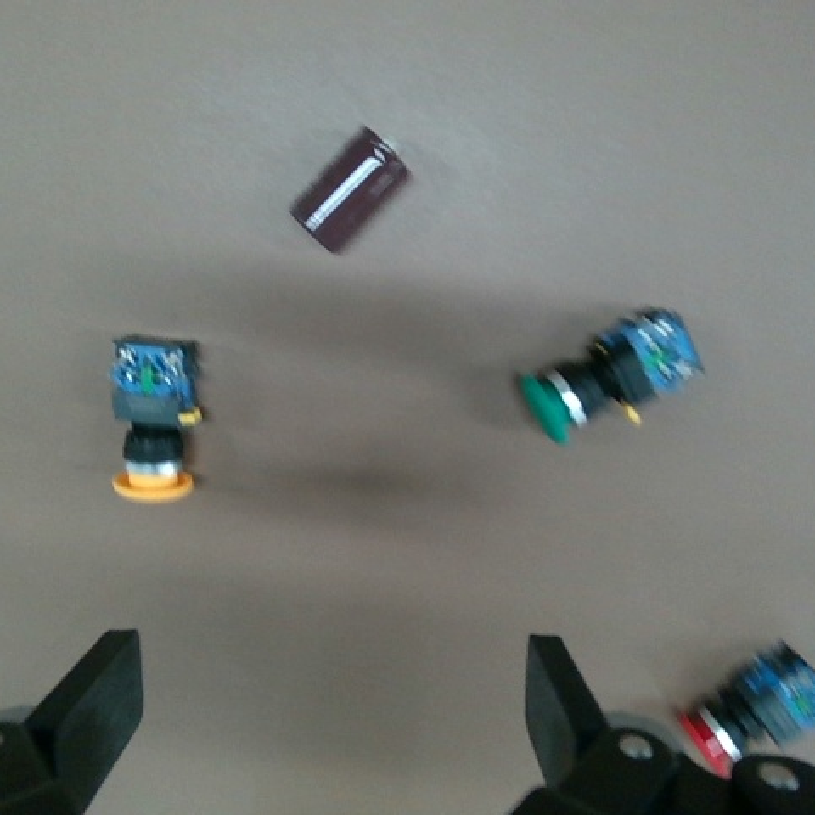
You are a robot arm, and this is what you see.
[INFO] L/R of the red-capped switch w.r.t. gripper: right
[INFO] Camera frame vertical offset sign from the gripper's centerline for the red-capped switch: down
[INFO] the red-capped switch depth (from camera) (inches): 14
